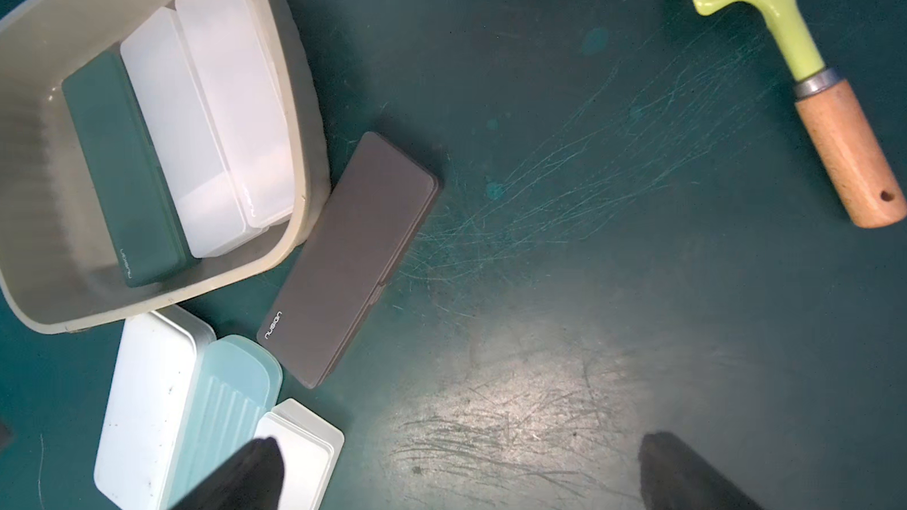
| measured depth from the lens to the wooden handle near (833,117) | 21 centimetres. |
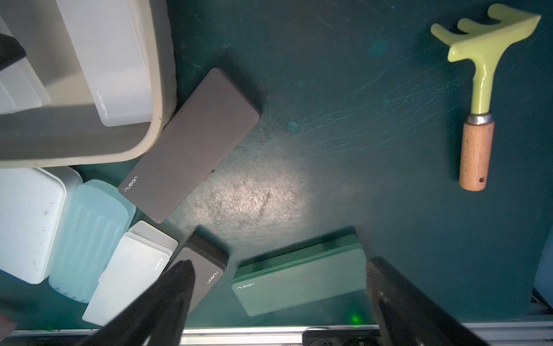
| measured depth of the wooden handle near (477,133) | 21 centimetres. |
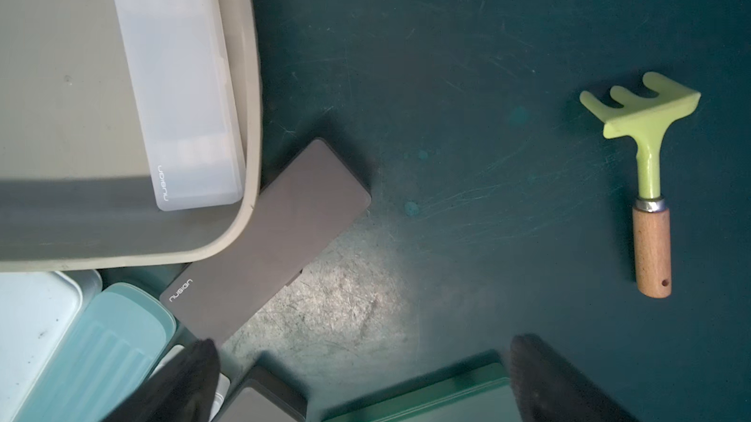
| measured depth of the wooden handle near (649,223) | 26 centimetres. |
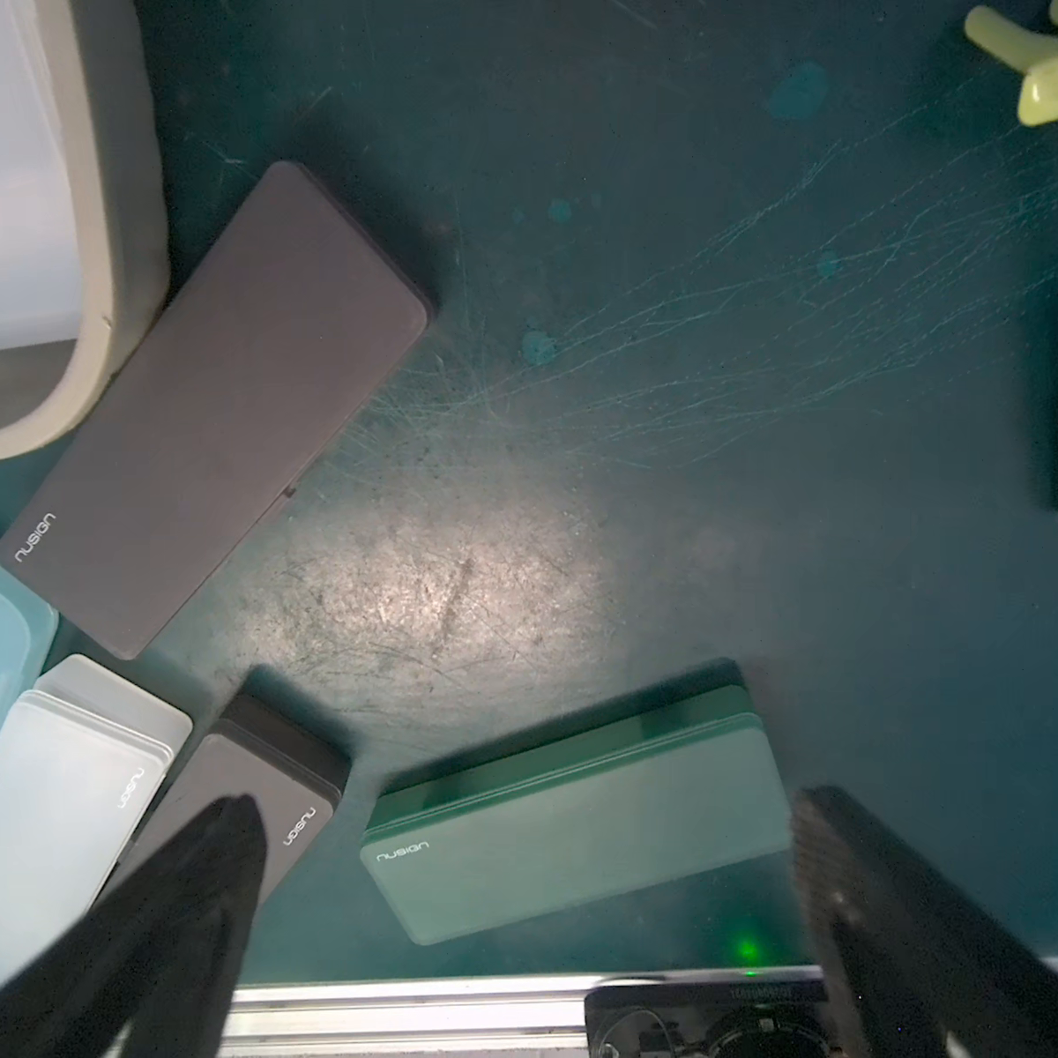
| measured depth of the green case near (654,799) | 27 centimetres. |
